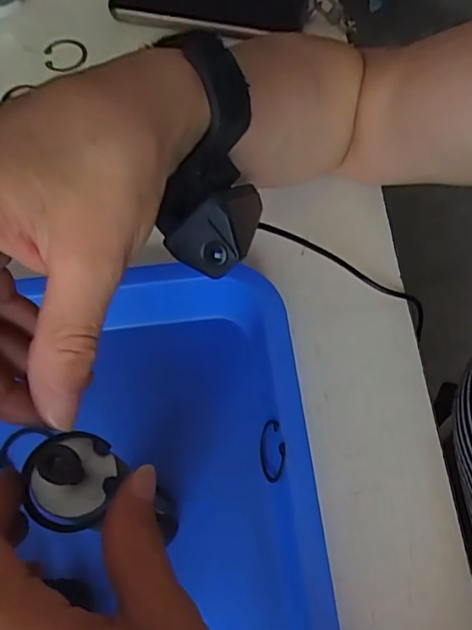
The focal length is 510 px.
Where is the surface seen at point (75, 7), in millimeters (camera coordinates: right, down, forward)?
(-142, -268, 545)

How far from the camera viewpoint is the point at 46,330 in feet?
0.550

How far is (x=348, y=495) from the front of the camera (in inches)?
11.28

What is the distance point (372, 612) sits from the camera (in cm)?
25.6

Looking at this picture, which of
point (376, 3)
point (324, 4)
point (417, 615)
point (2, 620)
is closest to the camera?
point (2, 620)

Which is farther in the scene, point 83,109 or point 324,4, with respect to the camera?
point 324,4

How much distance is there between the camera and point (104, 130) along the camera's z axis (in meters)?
0.173

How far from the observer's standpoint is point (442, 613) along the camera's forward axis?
0.820ft

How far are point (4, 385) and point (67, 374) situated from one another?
32 millimetres

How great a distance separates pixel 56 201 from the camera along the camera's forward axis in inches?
6.40

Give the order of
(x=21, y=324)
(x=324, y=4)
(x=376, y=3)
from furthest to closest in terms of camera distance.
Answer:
1. (x=376, y=3)
2. (x=324, y=4)
3. (x=21, y=324)

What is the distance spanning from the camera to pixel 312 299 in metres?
0.360

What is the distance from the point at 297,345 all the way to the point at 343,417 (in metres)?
0.058

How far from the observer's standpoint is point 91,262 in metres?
0.169

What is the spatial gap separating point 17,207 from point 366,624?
0.260 meters

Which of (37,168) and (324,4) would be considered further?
(324,4)

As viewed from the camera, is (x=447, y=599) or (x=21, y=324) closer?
(x=21, y=324)

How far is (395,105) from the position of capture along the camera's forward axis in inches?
12.67

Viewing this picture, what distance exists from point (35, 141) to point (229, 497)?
205 mm

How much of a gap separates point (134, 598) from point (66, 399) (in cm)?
6.7

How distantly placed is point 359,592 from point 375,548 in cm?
2.7

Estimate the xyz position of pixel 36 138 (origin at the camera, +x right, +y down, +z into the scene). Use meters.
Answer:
(-0.055, -0.047, 0.163)

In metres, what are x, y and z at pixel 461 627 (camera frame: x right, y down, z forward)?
(0.124, 0.172, 0.245)
